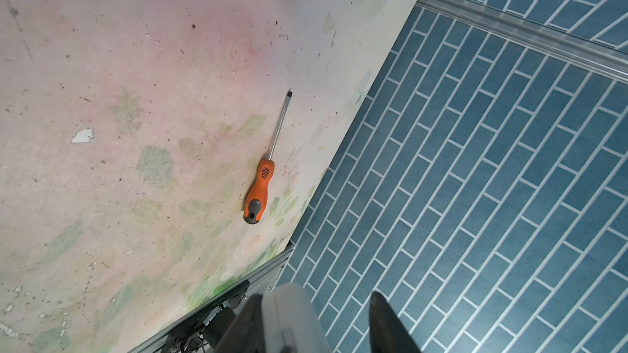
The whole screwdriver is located 30.6 centimeters from the end effector's fingertips.
